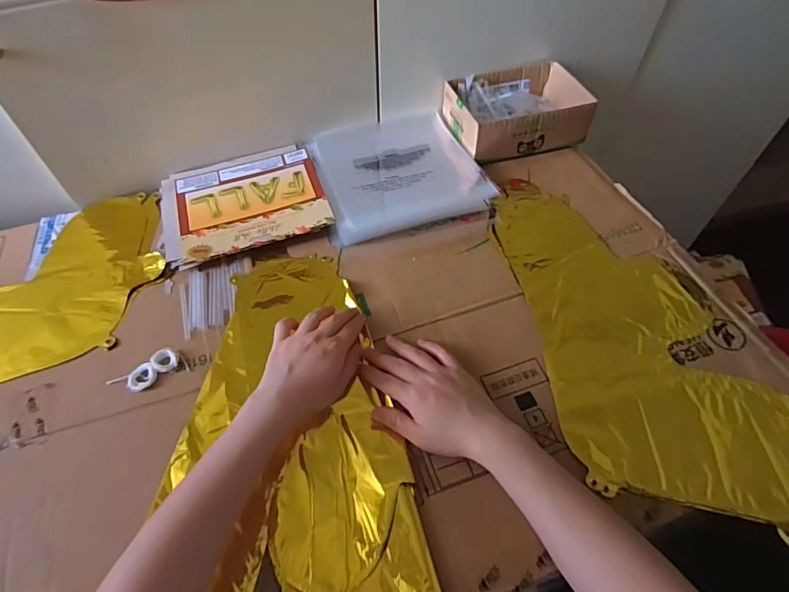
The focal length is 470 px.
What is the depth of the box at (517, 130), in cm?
70.9
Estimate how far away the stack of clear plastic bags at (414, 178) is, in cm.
67.2
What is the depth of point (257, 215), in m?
0.630
